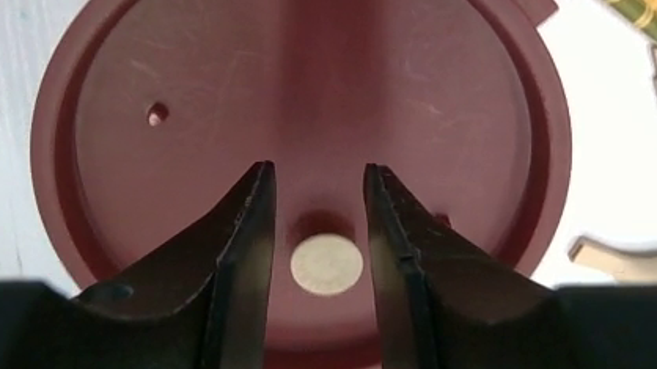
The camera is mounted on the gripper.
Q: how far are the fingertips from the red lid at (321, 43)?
The fingertips are 3.6 centimeters from the red lid at (321, 43).
